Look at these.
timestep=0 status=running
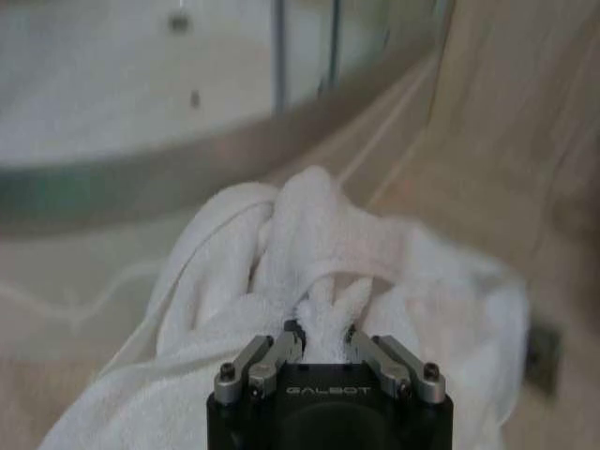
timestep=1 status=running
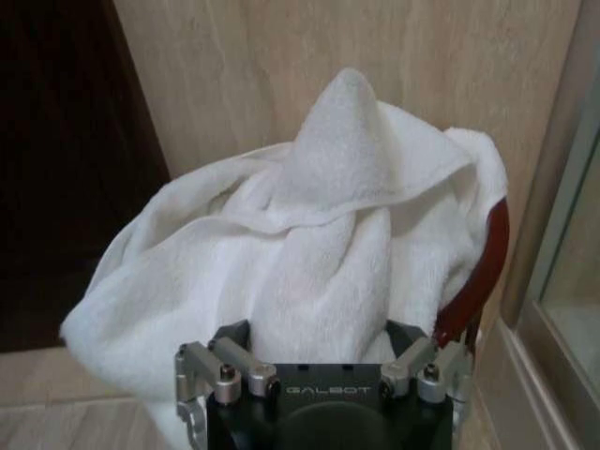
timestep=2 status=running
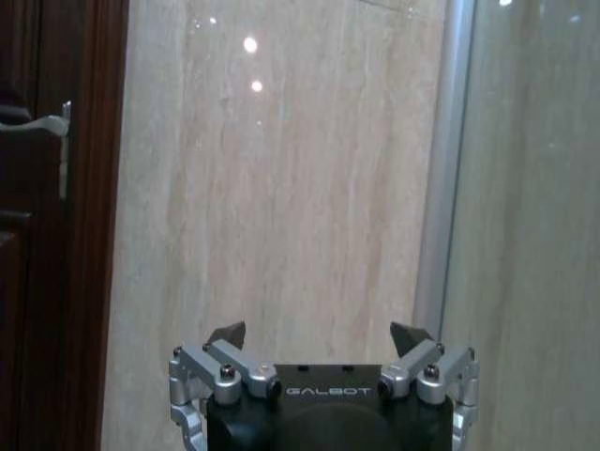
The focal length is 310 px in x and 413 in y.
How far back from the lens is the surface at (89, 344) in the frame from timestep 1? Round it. Approximately 0.21 m.
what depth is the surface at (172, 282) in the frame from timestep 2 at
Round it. 0.49 m, roughly.
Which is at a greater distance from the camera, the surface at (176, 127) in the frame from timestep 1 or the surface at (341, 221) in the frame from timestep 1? It's the surface at (176, 127) in the frame from timestep 1.
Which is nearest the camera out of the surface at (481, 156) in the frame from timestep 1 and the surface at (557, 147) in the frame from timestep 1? The surface at (481, 156) in the frame from timestep 1 is in front.
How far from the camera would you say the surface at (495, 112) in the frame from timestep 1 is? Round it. 0.37 m, roughly.
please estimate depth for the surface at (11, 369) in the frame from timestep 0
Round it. Close to 0.39 m.
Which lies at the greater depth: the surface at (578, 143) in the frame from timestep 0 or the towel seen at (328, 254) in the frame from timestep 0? The surface at (578, 143) in the frame from timestep 0 lies farther out.
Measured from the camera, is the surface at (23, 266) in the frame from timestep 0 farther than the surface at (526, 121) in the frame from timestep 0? no
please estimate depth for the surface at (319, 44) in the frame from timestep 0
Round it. 0.41 m, roughly.
